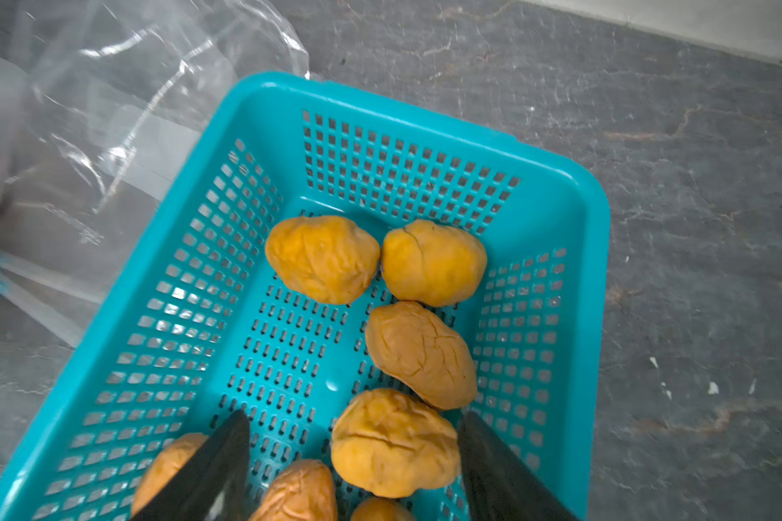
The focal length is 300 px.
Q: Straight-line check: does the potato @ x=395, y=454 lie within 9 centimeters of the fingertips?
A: No.
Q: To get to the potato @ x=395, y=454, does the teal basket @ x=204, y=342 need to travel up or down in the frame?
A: Down.
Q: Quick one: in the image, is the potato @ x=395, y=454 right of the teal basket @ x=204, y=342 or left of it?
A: Right.
